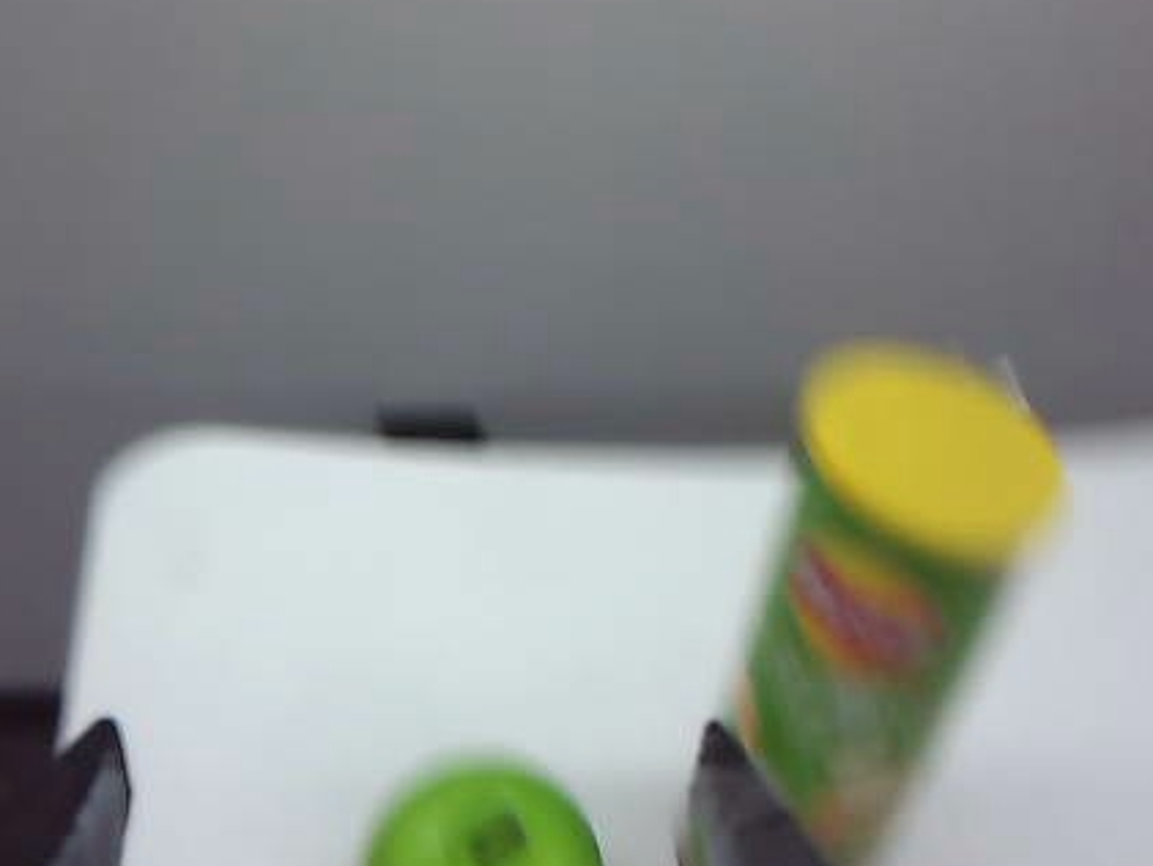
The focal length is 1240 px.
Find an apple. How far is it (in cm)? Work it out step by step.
Position in the image: (483, 842)
Edge pixels: (371, 842), (595, 842)
Apparent size = 595 − 371 = 224 px
True size ≈ 7.1 cm
Depth = focal length × true size / apparent size = 1240 × 7.1 / 224 = 39.3 cm
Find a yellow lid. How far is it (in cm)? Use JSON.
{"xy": [916, 437], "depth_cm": 35.1}
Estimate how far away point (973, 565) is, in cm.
32.3
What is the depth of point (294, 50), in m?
0.831
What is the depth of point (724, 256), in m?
0.986
